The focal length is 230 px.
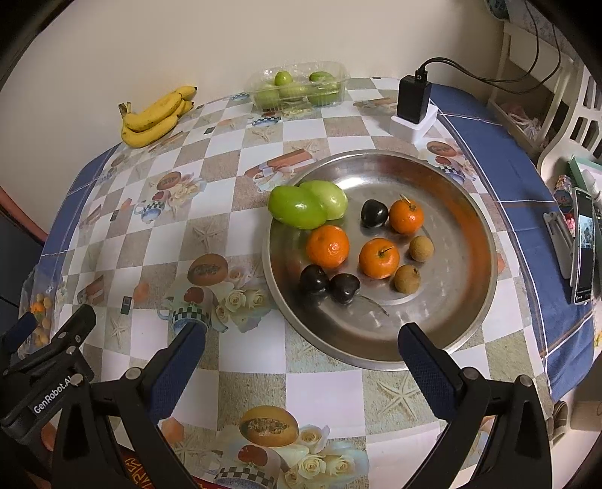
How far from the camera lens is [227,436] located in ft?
0.528

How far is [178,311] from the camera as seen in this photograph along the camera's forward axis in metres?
0.228

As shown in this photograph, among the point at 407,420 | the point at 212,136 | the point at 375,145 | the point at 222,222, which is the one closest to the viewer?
the point at 407,420

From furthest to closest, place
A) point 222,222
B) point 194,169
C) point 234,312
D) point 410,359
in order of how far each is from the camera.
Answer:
1. point 194,169
2. point 222,222
3. point 234,312
4. point 410,359

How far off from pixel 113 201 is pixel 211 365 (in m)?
0.399

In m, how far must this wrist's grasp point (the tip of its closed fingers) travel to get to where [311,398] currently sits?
0.097

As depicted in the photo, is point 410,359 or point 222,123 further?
point 222,123

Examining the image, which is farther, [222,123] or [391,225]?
[222,123]

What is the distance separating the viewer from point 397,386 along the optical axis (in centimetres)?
16.8

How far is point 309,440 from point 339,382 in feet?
0.201

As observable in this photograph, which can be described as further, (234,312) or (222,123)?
(222,123)

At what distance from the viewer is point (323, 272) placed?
8.08 inches

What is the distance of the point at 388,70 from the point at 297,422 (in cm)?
66.2

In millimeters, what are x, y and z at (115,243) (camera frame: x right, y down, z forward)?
(-308, -25, 294)

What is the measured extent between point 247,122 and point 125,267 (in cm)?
32.3

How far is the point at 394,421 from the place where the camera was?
0.498 feet

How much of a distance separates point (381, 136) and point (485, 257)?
23.3 cm

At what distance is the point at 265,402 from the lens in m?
0.177

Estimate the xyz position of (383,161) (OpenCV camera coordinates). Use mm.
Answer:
(100, -116, 246)

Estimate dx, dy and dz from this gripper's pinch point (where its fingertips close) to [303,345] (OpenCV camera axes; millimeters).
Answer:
(2, 42, 69)

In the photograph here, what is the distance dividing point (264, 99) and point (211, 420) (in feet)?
1.577

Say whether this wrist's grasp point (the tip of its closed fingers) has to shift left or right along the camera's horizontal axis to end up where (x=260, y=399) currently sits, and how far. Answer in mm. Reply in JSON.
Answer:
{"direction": "left", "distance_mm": 37}

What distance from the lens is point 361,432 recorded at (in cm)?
15.3

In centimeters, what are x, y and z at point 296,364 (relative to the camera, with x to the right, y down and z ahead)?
(-0.3, 9.4, 19.1)

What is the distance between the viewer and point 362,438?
5.88 inches

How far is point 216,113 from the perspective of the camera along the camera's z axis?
16.10 inches

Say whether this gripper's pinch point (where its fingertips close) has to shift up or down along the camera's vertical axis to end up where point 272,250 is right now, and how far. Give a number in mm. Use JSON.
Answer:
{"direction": "up", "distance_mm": 44}
